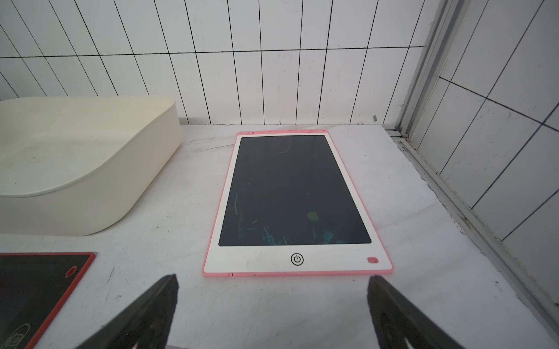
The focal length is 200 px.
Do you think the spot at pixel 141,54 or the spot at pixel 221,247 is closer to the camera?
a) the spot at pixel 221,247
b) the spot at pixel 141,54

a) the spot at pixel 221,247

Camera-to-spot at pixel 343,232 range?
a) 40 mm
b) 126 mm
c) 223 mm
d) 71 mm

c) 223 mm

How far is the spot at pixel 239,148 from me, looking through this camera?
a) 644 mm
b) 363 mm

b) 363 mm

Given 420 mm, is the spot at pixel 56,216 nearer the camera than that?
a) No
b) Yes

b) Yes

